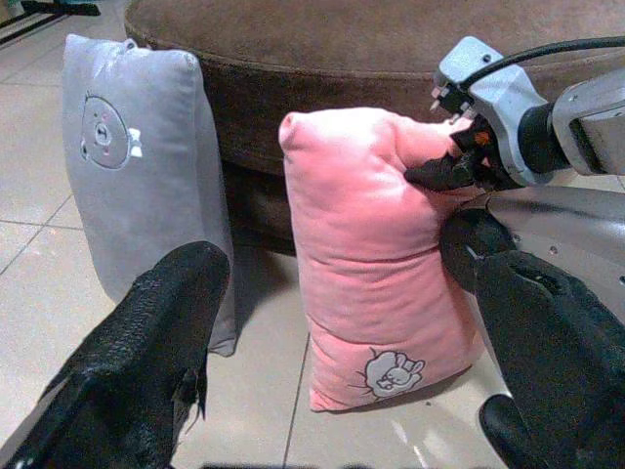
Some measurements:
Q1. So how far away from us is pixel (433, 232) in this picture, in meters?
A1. ~0.403 m.

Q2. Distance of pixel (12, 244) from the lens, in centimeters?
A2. ~76.7 cm.

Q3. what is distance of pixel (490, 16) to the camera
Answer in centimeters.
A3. ~40.9 cm.

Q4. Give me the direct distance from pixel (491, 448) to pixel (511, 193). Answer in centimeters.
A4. ~35.2 cm.

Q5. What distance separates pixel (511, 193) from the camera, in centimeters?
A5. ~35.4 cm.

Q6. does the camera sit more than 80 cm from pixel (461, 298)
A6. No.

